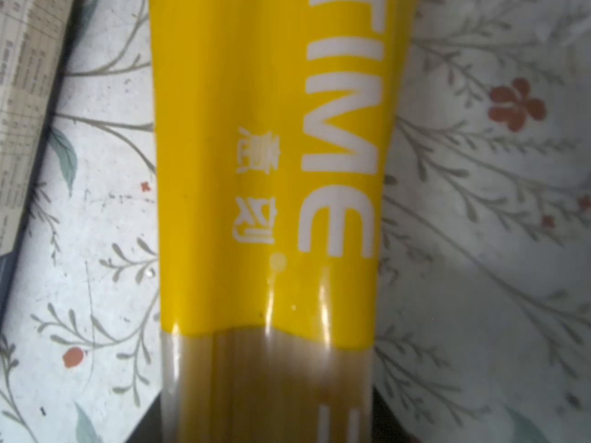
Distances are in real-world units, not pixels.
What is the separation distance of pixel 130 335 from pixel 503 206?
132 millimetres

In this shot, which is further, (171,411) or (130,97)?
(130,97)

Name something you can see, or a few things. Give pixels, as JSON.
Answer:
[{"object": "spaghetti bag", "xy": [263, 168]}]

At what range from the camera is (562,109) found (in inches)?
3.50

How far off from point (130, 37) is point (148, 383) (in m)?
0.12

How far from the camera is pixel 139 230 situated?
110mm

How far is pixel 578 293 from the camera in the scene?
0.09 metres

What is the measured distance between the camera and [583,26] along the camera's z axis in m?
0.09

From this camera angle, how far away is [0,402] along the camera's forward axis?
0.13 m

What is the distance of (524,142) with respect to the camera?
0.09 metres

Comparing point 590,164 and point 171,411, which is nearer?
point 171,411

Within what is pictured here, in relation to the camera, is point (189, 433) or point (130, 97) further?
point (130, 97)

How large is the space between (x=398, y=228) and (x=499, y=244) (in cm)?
2.8

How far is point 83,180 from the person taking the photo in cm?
11.1

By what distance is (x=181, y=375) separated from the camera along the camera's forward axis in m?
0.06

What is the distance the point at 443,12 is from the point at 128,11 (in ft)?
0.35

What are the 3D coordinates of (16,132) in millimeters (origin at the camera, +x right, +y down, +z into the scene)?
(-96, -29, 95)

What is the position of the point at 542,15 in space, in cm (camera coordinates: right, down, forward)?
(6.8, -5.4, 8.7)
